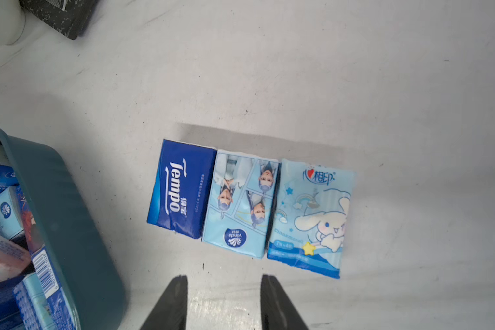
### What about the dark-blue packet at (179, 200), within 8 centimeters of the jaw tips?
no

### Right or left: which way to slide the gripper toward the light-blue packet at (315, 188)?
right

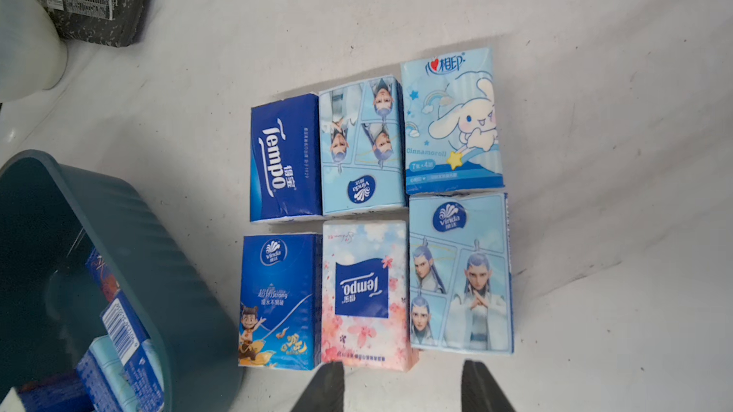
### What about the dark teal storage box at (27, 302), within 29 centimeters of the jaw tips?
no

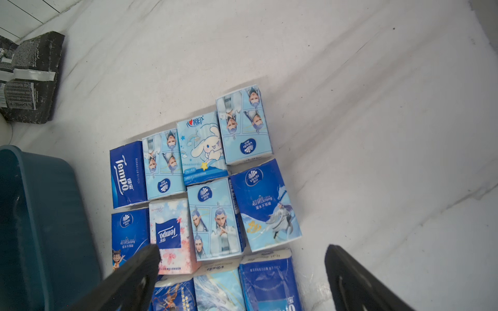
### What about the blue packet at (241, 113), within 6 centimeters of the jaw tips?
no

